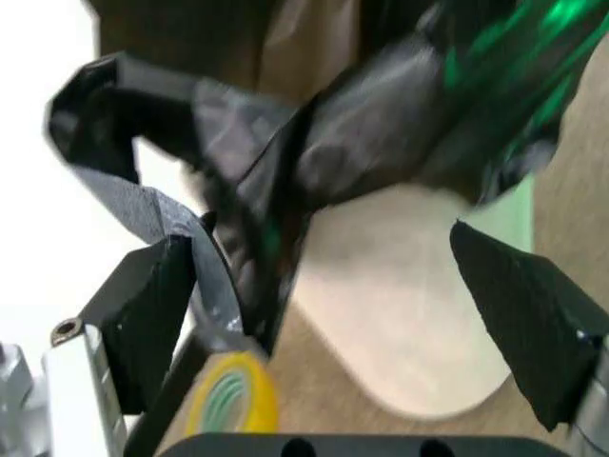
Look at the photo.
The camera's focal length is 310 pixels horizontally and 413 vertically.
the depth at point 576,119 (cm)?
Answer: 36.6 centimetres
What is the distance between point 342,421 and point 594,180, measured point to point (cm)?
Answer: 33.3 centimetres
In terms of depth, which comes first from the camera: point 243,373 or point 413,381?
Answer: point 413,381
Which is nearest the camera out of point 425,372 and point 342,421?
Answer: point 425,372
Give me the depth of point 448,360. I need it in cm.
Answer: 28.5 centimetres
